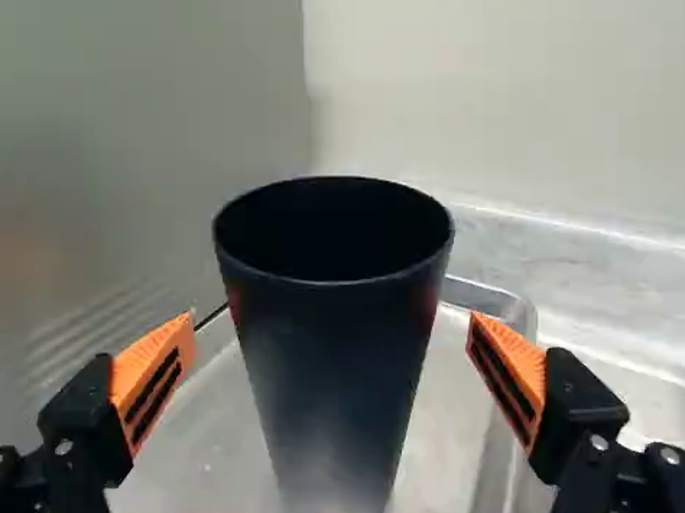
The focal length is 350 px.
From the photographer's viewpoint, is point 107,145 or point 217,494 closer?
point 107,145

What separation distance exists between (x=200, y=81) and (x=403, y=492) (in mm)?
281

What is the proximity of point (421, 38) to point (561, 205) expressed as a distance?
0.647 ft

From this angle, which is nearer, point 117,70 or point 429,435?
point 117,70

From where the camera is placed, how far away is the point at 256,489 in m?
0.204

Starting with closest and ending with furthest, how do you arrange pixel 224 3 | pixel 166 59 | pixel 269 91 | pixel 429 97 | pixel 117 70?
pixel 117 70, pixel 166 59, pixel 224 3, pixel 269 91, pixel 429 97

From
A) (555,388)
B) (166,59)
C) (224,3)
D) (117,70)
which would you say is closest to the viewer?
(555,388)

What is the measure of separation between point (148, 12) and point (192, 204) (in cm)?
11.4

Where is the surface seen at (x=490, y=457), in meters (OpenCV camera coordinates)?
(0.089, 0.122, 0.217)

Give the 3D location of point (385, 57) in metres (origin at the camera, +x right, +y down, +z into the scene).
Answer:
(0.041, -0.193, 0.328)

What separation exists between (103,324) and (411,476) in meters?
0.207

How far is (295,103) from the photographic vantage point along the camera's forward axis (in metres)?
0.310

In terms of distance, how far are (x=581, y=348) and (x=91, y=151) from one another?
1.269ft

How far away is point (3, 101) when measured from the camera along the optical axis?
5.28 inches

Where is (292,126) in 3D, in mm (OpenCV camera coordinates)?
(-47, -121, 316)

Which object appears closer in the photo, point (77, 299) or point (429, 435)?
point (77, 299)

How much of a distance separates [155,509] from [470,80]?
1.268 feet

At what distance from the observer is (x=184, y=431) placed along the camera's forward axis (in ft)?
0.758

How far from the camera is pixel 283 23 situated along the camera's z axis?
0.881 feet

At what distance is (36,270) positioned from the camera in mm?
164

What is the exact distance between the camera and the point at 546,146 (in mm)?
302

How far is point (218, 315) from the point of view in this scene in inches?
11.52

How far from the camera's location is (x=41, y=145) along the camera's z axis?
15.1cm
